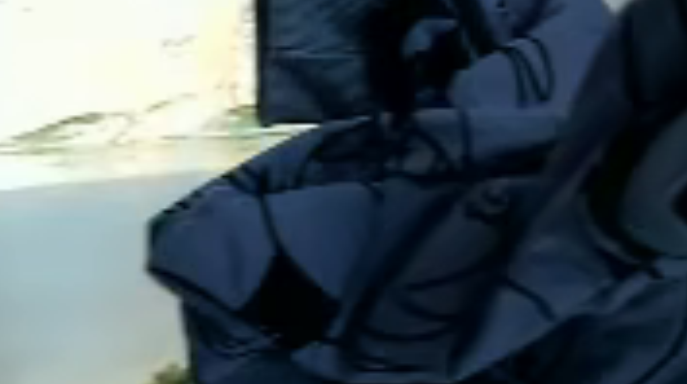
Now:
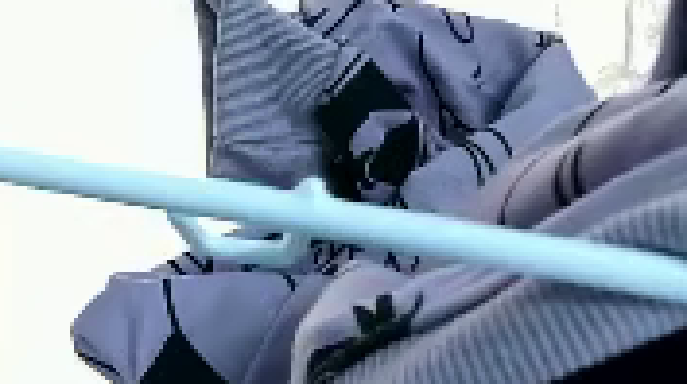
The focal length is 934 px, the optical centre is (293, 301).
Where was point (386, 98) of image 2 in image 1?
[432, 7]
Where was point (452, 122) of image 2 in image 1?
[481, 41]
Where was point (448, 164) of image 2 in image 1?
[490, 67]
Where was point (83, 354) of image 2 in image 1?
[154, 261]
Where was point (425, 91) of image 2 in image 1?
[457, 15]
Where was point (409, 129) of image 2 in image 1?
[454, 36]
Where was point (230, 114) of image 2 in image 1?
[287, 25]
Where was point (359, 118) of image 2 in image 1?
[407, 25]
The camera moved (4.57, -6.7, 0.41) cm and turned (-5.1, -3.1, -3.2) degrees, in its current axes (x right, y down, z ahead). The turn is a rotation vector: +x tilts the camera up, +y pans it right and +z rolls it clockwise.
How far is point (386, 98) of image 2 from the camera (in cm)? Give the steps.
Match in image 1: (432, 7)
Lens distortion: small
Without the rotation = (432, 7) rotated by (5.1, 3.1, 3.2) degrees = (509, -81)
Disparity in y = -81 - 98 = -179 px
Pixels from centre = -81 - 301 = -382 px
Depth = (focal length × move down - pixels from centre × move ahead) / disparity = (934 × (-6.7) - (-382) × 0.41) / (-179) = (-6257.8 - (-156.62)) / (-179) = -6101.18 / (-179) = 34.1 cm
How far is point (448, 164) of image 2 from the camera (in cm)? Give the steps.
Match in image 1: (490, 67)
Lens distortion: small
Without the rotation = (490, 67) rotated by (5.1, 3.1, 3.2) degrees = (565, -14)
Disparity in y = -14 - 164 = -178 px
Pixels from centre = -14 - 301 = -315 px
Depth = (focal length × move down - pixels from centre × move ahead) / disparity = (934 × (-6.7) - (-315) × 0.41) / (-178) = (-6257.8 - (-129.15)) / (-178) = -6128.65 / (-178) = 34.4 cm
